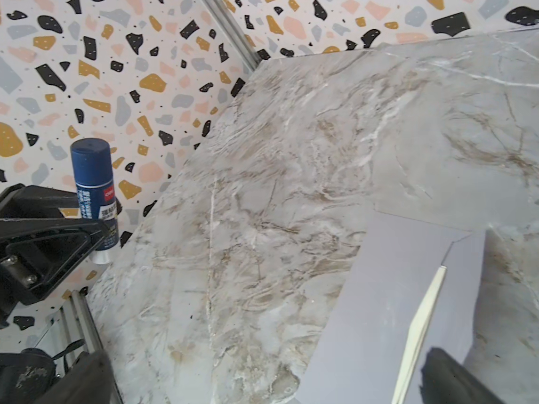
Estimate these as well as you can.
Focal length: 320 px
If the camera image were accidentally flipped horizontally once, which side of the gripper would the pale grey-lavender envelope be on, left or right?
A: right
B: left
B
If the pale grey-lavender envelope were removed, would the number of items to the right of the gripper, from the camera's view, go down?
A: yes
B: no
A
